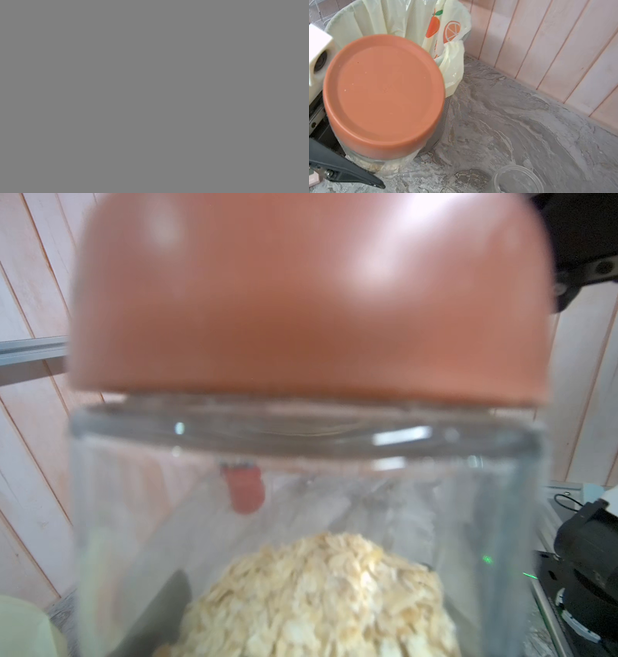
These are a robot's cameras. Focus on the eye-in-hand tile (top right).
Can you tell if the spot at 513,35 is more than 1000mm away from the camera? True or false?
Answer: false
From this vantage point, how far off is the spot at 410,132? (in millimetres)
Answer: 111mm
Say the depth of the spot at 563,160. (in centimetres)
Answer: 54.7cm
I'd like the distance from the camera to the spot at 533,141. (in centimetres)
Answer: 56.9cm
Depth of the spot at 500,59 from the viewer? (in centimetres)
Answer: 75.8cm
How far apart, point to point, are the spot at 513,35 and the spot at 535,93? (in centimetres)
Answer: 17.5cm
